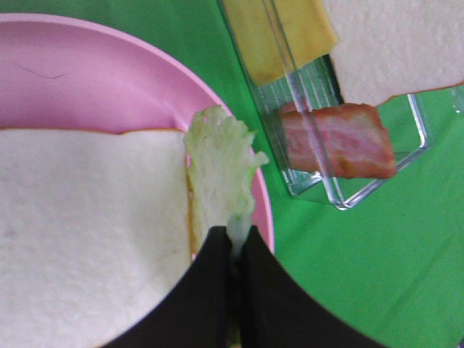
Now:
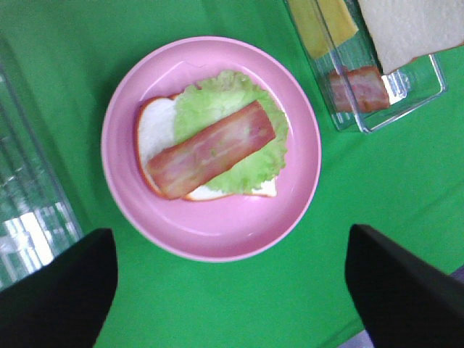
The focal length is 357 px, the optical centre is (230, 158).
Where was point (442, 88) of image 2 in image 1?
[424, 141]
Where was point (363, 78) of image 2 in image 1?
[345, 123]
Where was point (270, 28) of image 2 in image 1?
[191, 31]
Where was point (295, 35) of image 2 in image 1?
[231, 48]
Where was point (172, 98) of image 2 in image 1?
out of view
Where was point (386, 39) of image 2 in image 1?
[353, 68]
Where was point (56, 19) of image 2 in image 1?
out of view
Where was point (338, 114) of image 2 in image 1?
[291, 171]
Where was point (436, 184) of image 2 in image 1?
[406, 265]
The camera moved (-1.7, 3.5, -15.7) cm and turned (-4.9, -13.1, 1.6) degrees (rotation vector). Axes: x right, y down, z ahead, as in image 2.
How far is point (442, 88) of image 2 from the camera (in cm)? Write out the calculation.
Same point in image 1: (424, 141)
Lens distortion: small
Corrected for the turn = (424, 141) rotated by (4.9, 13.1, -1.6) degrees = (549, 97)
Disparity in x = 549 − 442 = 107 px
Pixels from centre = 549 − 230 = 319 px
Depth = (focal length × move right − pixels from centre × move ahead) / disparity = (357 × (-1.7) − 319 × (-15.7)) / 107 = (-606.9 − (-5008.3)) / 107 = 4401.4 / 107 = 41.1 cm
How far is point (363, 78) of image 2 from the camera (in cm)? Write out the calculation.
Same point in image 1: (345, 123)
Lens distortion: small
Corrected for the turn = (345, 123) rotated by (4.9, 13.1, -1.6) degrees = (445, 81)
Disparity in x = 445 − 363 = 82 px
Pixels from centre = 445 − 230 = 215 px
Depth = (focal length × move right − pixels from centre × move ahead) / disparity = (357 × (-1.7) − 215 × (-15.7)) / 82 = (-606.9 − (-3375.5)) / 82 = 2768.6 / 82 = 33.8 cm
